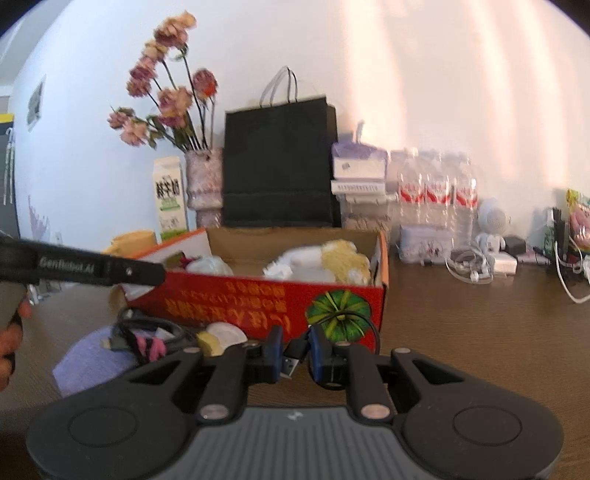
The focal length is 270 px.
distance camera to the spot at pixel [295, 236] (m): 0.469
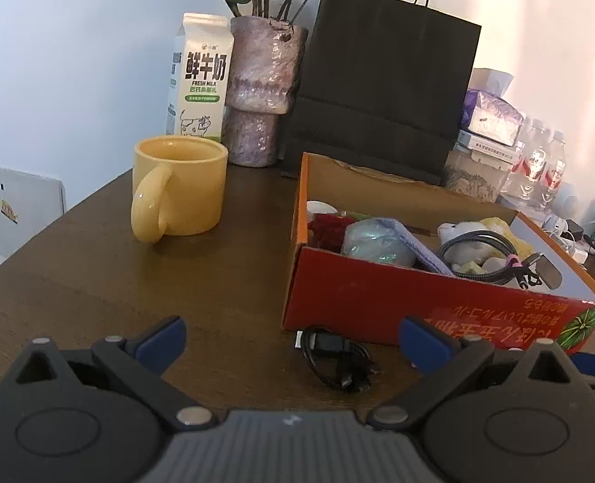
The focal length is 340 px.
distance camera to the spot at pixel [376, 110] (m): 0.476
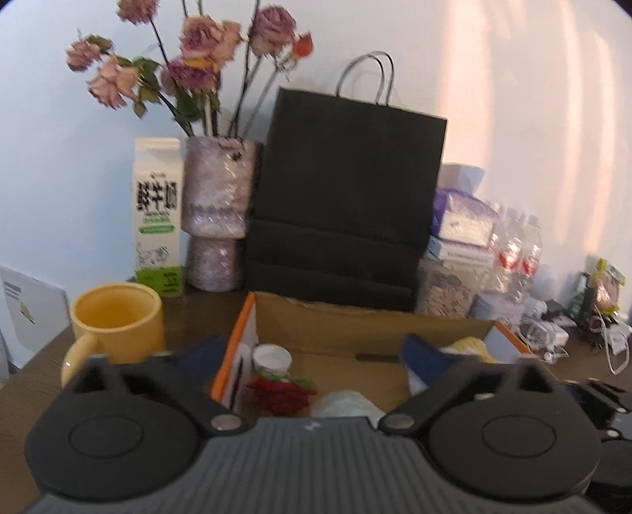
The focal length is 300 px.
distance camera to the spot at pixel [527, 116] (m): 0.451
